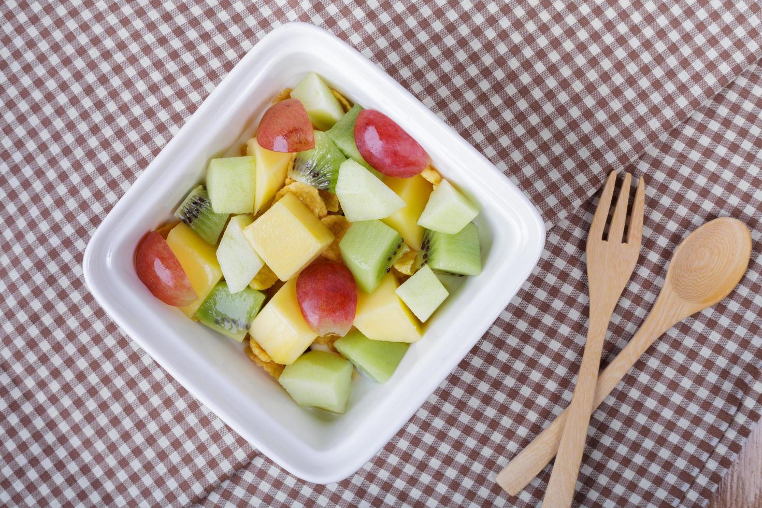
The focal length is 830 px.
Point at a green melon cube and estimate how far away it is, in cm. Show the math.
Pixel: (318, 380)
Edge pixels: (281, 374), (349, 386)
Size in pixels = sqrt((349 - 281)^2 + (386 - 374)^2) = 69 px
Real size: about 2.5 cm
Depth = focal length * real size / size in pixels = 830 * 2.5 / 69 = 30.1 cm
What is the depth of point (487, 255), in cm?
30.3
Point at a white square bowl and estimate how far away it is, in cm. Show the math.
Pixel: (220, 354)
Edge pixels: (300, 477), (312, 27)
Size in pixels = sqrt((312 - 300)^2 + (477 - 27)^2) = 450 px
Real size: about 15.7 cm
Depth = focal length * real size / size in pixels = 830 * 15.7 / 450 = 29.0 cm
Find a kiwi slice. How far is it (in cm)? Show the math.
Pixel: (370, 252)
Edge pixels: (362, 290), (377, 220)
Size in pixels = sqrt((377 - 362)^2 + (290 - 220)^2) = 72 px
Real size: about 2.5 cm
Depth = focal length * real size / size in pixels = 830 * 2.5 / 72 = 28.8 cm
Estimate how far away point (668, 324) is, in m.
0.346
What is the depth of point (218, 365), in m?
0.298
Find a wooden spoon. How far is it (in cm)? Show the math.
Pixel: (673, 304)
Edge pixels: (506, 489), (744, 226)
Size in pixels = sqrt((744 - 506)^2 + (489 - 226)^2) = 355 px
Real size: about 14.7 cm
Depth = focal length * real size / size in pixels = 830 * 14.7 / 355 = 34.4 cm
